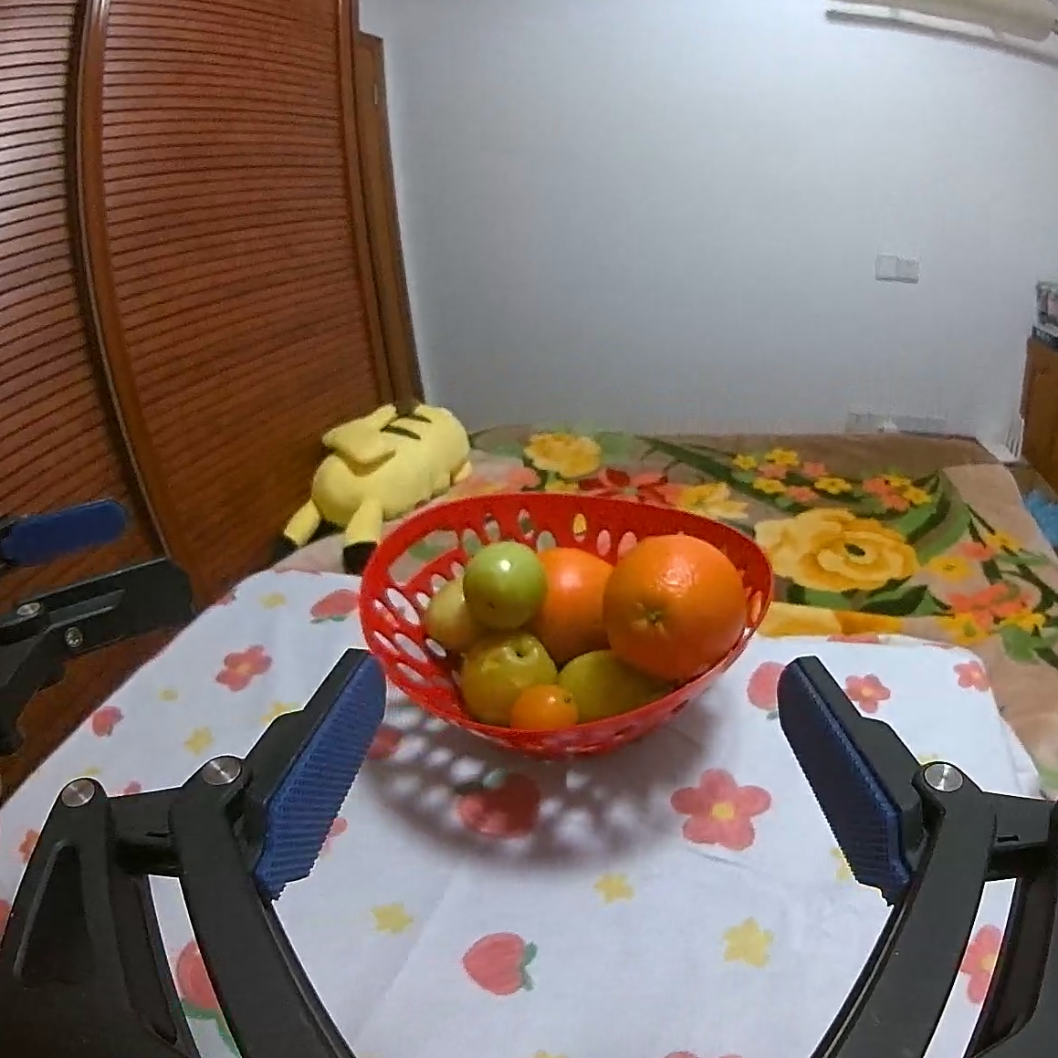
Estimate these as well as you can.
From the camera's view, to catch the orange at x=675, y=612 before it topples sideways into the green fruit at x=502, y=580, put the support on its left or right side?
left
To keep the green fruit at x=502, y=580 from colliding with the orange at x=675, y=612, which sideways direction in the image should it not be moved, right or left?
right
